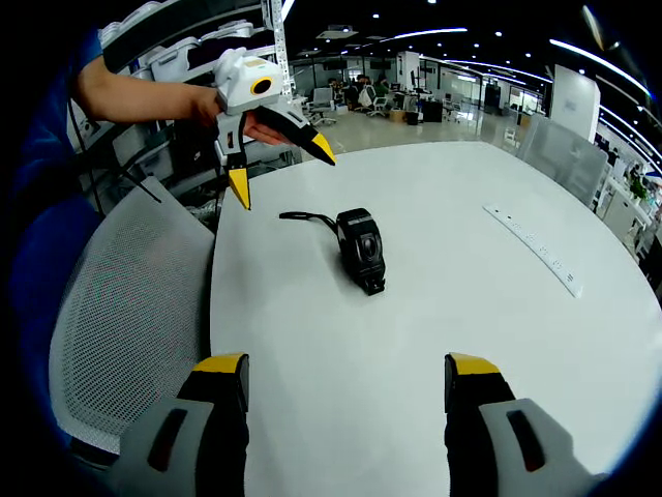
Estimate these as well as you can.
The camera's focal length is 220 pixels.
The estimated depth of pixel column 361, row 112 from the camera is 4.409 meters.
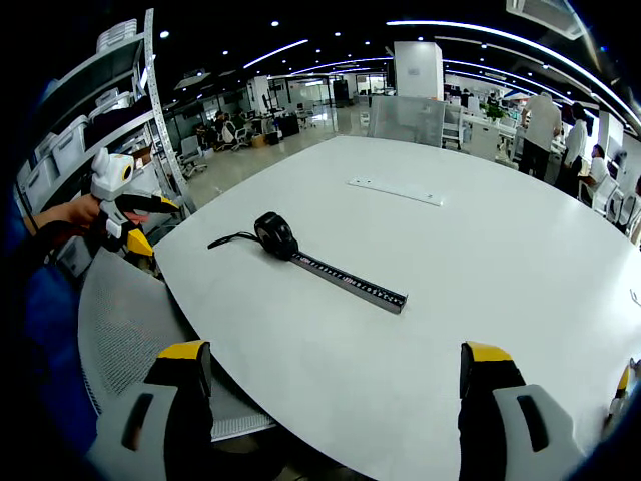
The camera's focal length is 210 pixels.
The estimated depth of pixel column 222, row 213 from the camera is 0.626 meters.
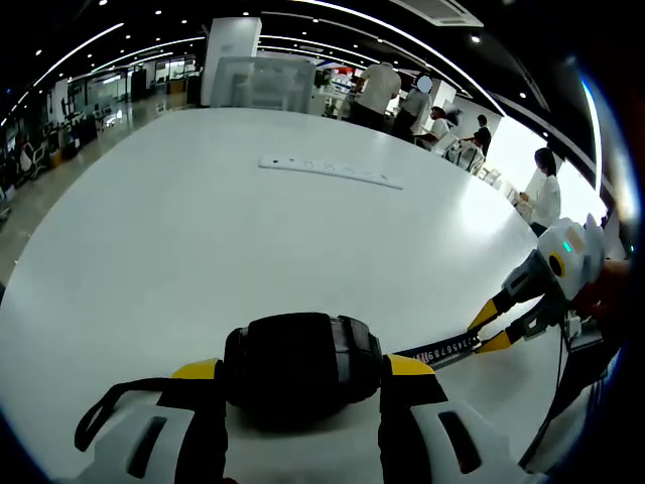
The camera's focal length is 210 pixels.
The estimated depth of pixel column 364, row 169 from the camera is 0.388 meters.
